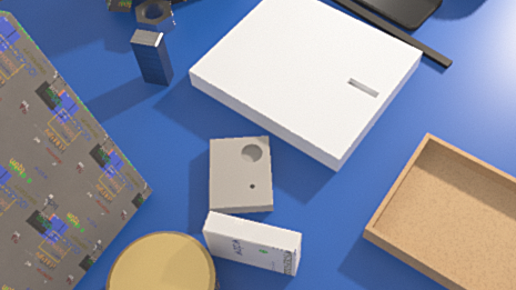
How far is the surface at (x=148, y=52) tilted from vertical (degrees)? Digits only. 0
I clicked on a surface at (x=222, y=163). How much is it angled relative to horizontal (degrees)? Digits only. 0
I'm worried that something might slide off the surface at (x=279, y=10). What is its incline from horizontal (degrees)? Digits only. 0
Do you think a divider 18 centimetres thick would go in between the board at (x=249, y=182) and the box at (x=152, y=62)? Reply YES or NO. NO
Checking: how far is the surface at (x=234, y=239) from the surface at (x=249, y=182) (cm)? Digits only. 8
